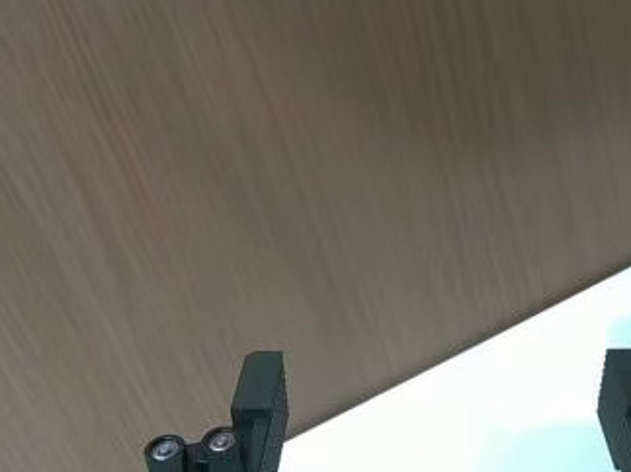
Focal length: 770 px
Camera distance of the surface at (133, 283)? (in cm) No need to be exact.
37 cm
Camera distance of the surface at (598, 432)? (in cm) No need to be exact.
35 cm
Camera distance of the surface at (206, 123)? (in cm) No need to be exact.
36 cm
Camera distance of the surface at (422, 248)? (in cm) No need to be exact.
41 cm
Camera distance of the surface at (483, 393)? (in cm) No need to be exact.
41 cm
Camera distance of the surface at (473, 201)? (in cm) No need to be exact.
42 cm
